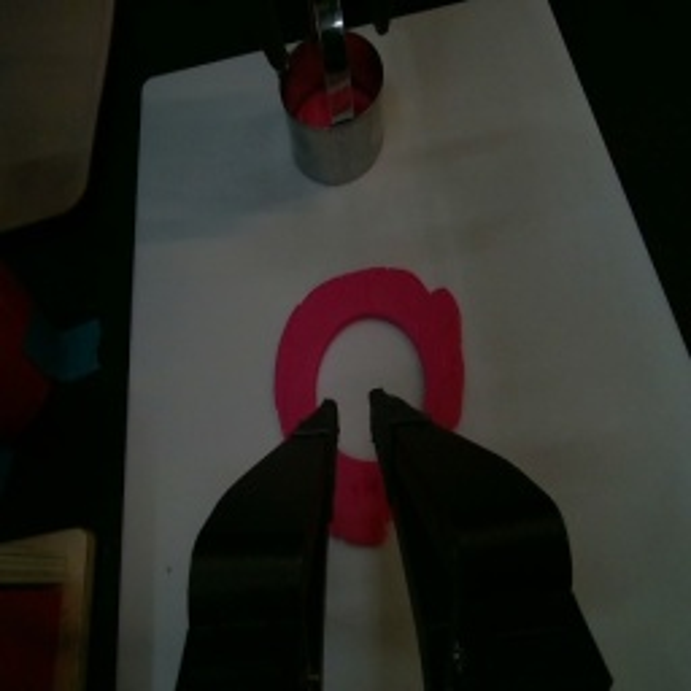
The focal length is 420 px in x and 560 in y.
From the lens, pixel [349, 209] is about 23.2 centimeters away.
The distance between the lens and pixel [101, 357] is 21.5 centimeters.
The straight-line distance between pixel [346, 638] and pixel [101, 357] is 15.9 centimeters.
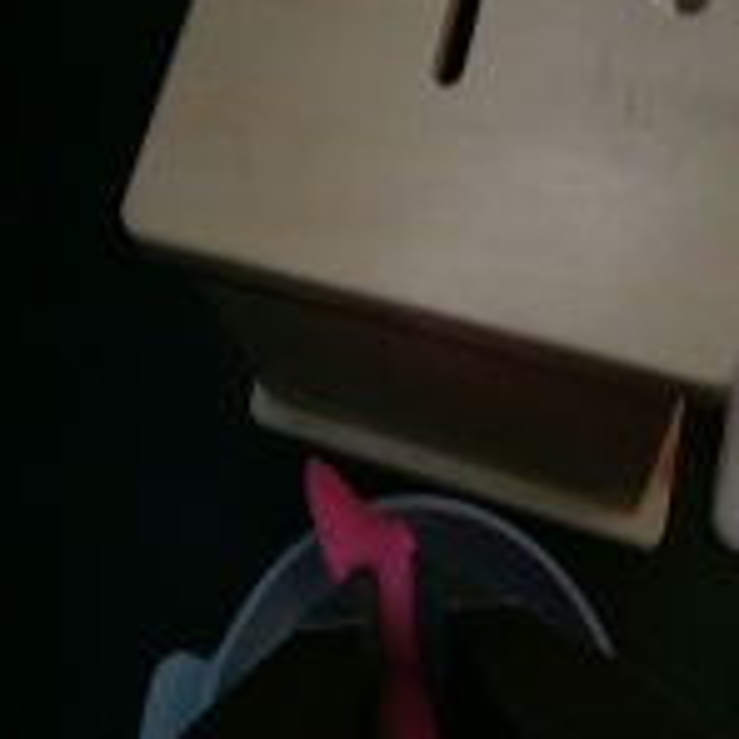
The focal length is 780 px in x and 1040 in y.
From the lens, pixel [357, 367] is about 24.3 centimeters away.
The distance between the lens and pixel [332, 381] is 26.3 centimeters.
The straight-line distance between pixel [332, 381] and pixel [187, 446] is 8.5 centimeters.
